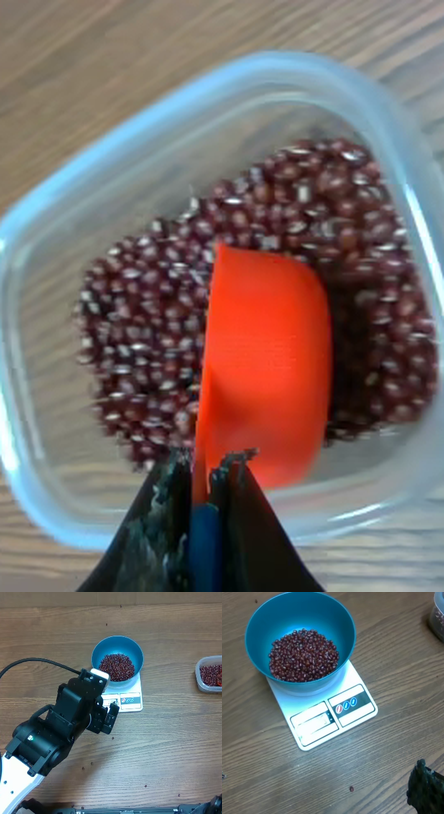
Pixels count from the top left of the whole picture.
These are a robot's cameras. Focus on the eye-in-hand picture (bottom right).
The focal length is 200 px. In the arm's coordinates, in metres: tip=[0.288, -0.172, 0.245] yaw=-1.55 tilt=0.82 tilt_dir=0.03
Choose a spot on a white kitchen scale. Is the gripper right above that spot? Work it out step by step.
White kitchen scale: at (332, 712)
Spot straight below the gripper: (317, 777)
Offset right in the picture ≈ 0.023 m
Offset up in the picture ≈ 0.106 m
Picture right, in the arm's axes = (cos(yaw), sin(yaw)) = (cos(-1.55), sin(-1.55)) = (0.021, -1.000)
Picture up, in the arm's axes = (-sin(yaw), cos(yaw)) = (1.000, 0.021)
Move = offset right × picture right + offset up × picture up = 0.023 × (0.021, -1.000) + 0.106 × (1.000, 0.021) = (0.106, -0.021) m
Goal = tip + move = (0.288, -0.172) + (0.106, -0.021) = (0.394, -0.193) m
Distance to move = √(0.106² + (-0.021)²) = 0.108 m
Lined up (within 0.02 m)? 0.108 ≥ 0.02, so no
